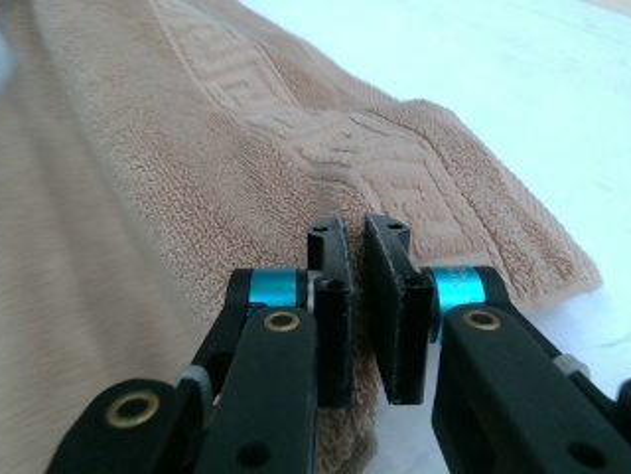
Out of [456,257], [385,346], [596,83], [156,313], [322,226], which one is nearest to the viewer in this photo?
[385,346]

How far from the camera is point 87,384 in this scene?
177 mm

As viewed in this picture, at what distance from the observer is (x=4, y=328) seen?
0.20 metres

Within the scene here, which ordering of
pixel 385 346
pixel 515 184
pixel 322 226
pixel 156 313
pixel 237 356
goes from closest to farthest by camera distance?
pixel 237 356
pixel 385 346
pixel 322 226
pixel 515 184
pixel 156 313

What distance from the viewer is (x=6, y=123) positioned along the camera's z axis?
0.29m

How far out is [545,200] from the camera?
0.637 feet

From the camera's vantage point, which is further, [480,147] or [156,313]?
[156,313]

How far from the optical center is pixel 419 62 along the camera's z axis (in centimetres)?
26.0

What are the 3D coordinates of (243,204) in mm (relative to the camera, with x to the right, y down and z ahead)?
(-26, -12, 155)

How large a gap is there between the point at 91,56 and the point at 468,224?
0.19 m

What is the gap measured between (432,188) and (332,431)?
0.308ft

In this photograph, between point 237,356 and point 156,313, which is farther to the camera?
point 156,313

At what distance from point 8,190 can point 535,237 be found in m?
0.28

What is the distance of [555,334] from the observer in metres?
0.16

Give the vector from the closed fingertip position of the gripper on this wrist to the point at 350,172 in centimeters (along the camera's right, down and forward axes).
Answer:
(0.5, -3.0, 4.4)

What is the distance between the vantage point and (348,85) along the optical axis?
0.22m

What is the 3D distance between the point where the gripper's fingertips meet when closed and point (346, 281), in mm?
31

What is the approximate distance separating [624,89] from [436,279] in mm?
213

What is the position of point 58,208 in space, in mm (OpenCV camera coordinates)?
(-145, -16, 238)

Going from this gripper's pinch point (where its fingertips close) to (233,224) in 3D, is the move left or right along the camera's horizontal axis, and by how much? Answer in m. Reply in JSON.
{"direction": "left", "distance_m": 0.035}

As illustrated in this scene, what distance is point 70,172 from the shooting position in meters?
0.25

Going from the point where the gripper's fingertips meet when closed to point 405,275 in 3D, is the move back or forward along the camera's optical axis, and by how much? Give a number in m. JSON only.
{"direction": "back", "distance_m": 0.031}

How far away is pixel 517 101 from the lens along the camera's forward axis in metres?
0.23

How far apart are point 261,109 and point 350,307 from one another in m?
0.14

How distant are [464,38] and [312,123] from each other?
0.14 m

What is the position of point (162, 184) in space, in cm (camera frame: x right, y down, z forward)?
(-5.8, -2.0, 16.2)

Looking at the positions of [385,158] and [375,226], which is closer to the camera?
[375,226]
